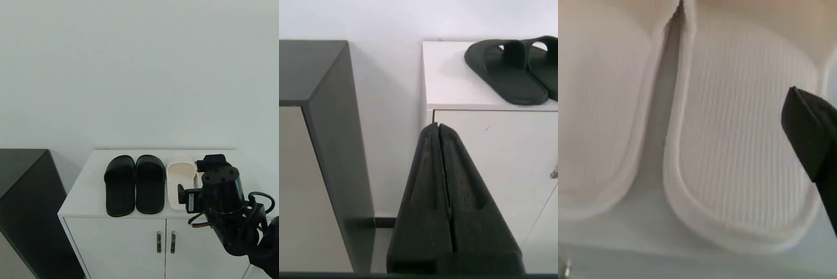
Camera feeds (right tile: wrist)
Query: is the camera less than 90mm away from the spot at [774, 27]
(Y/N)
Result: N.
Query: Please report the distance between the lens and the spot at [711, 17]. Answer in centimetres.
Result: Estimated at 21.3cm.
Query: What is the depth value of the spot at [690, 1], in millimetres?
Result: The spot at [690, 1] sits about 210mm away.
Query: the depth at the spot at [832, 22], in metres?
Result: That's 0.216m.
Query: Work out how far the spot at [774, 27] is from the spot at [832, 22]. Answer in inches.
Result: They're about 1.2in apart.
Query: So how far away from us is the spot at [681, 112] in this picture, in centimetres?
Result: Close to 18.9cm.
